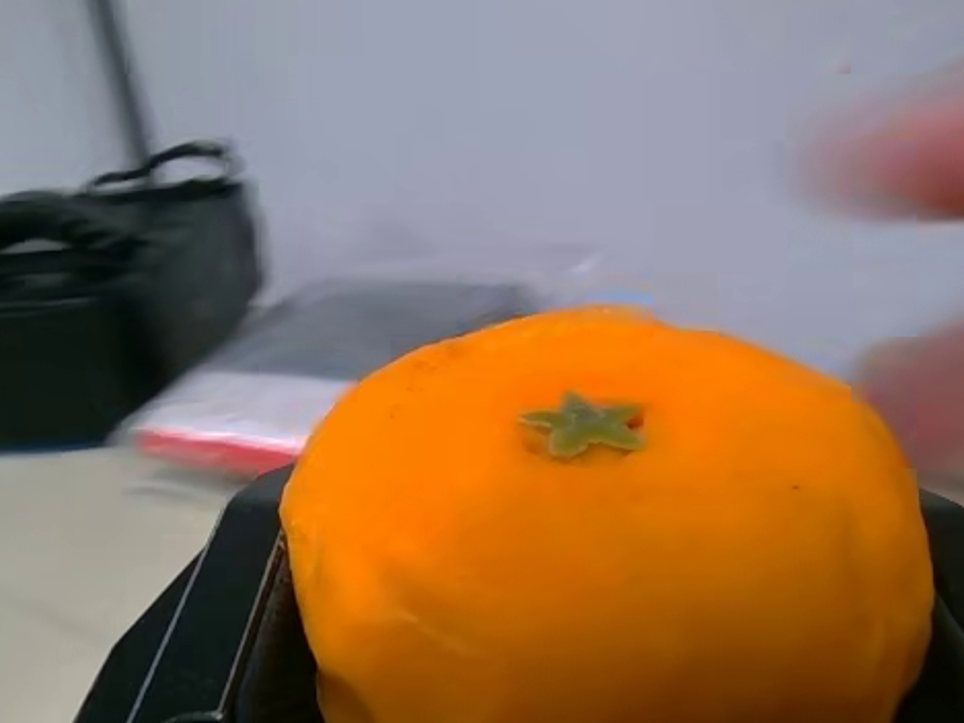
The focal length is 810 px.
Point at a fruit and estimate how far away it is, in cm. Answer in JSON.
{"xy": [609, 547], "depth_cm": 5.6}
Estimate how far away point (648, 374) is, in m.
0.068
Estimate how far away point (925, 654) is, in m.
0.064
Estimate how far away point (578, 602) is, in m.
0.055
